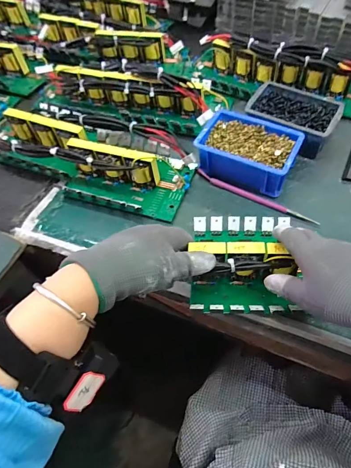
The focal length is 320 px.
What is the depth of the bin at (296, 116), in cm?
53.3
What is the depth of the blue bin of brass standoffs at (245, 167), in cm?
49.4
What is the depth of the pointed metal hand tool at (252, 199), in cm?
48.0
